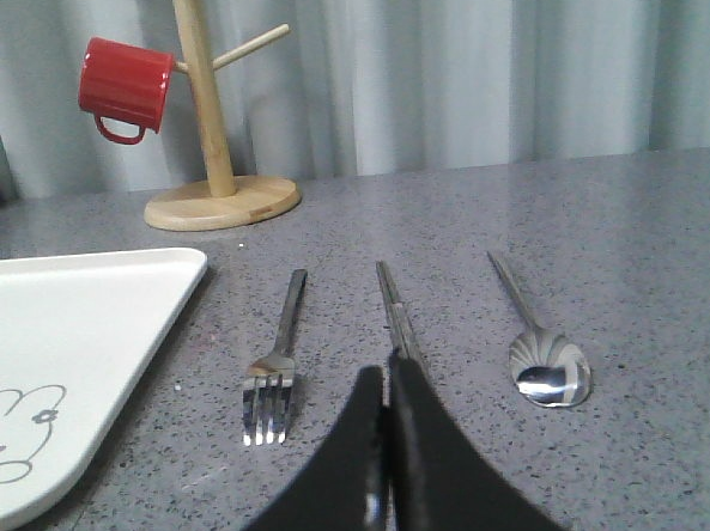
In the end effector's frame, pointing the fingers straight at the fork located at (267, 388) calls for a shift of 0.058 m to the left and 0.093 m down.
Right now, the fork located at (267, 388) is 0.180 m from the gripper tips.
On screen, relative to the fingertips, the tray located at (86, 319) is higher.
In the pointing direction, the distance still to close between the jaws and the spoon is 0.157 m.
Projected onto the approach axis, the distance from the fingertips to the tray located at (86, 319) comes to 0.239 m.
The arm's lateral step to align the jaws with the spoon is 0.080 m to the right.
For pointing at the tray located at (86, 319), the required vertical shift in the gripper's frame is down.
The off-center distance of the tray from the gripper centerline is 0.191 m to the left.
